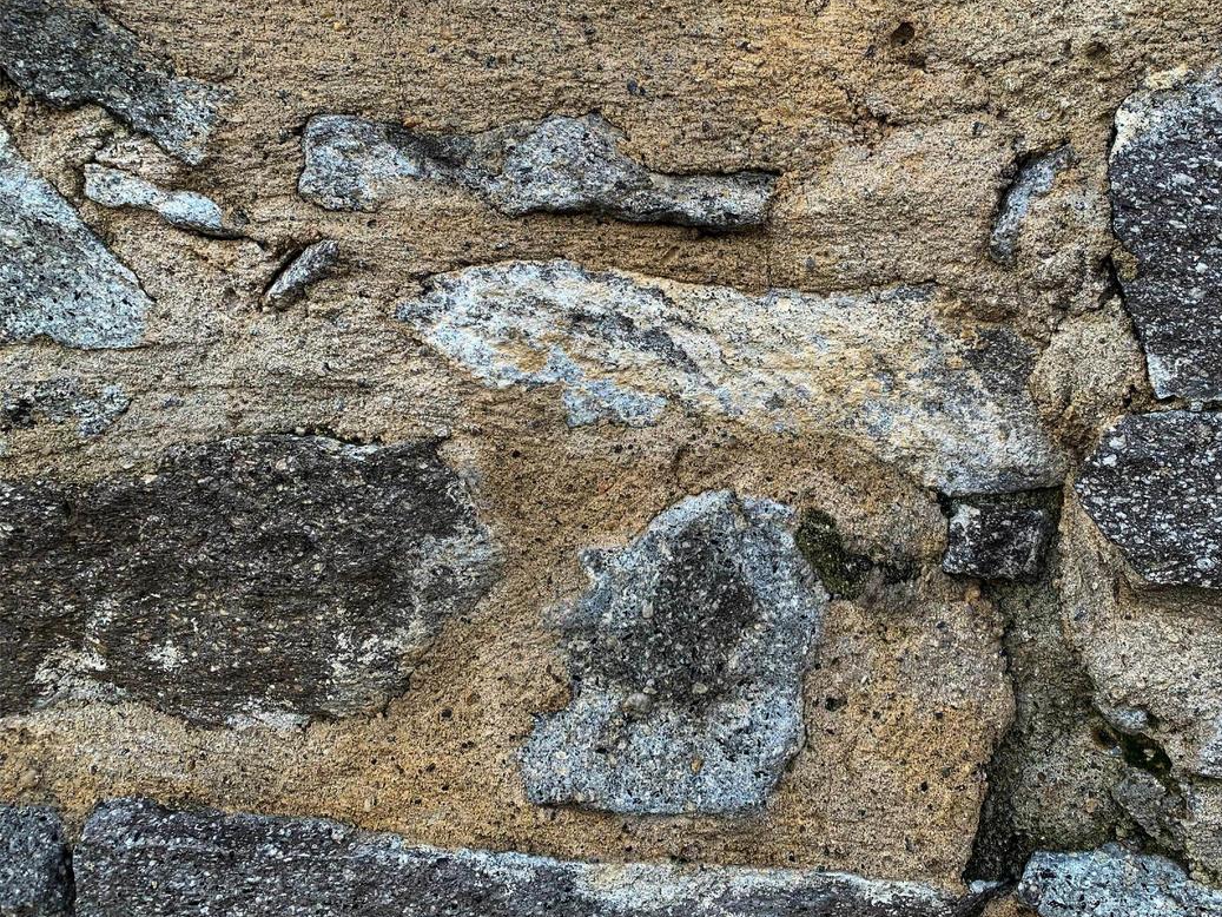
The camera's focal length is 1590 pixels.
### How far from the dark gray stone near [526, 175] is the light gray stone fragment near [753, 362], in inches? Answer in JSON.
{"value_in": 4.4}

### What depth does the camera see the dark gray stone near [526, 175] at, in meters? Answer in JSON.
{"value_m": 0.592}

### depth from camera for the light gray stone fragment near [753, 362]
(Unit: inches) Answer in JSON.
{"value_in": 23.9}

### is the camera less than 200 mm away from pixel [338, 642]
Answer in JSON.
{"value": false}

